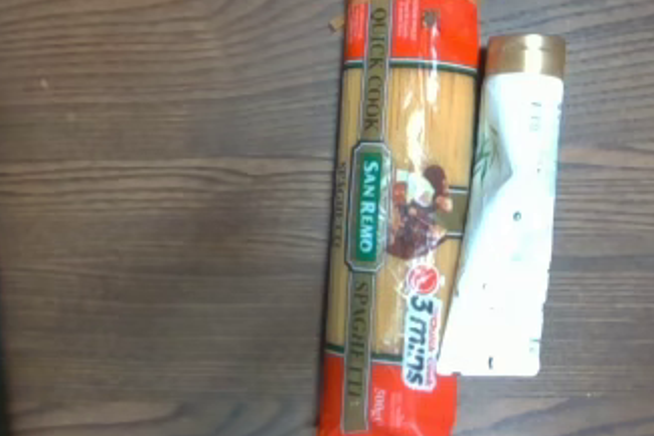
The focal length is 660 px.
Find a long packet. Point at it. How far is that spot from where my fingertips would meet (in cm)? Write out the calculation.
Where the fingertips would meet: at (306, 373), depth ≈ 9.5 cm
Long packet: at (403, 167), depth ≈ 40.2 cm
Forward = object depth − fingertip depth = 40.2 − 9.5 = 30.7 cm
Right of the fingertips ≈ 5.6 cm
Down from the fingertips ≈ -1.8 cm
Straight-line distance = √(forward² + right² + down²) = √(30.7² + 5.6² + (-1.8)²) = 31.3 cm
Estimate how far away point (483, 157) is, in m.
0.402
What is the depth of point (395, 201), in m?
0.401
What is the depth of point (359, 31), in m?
0.424
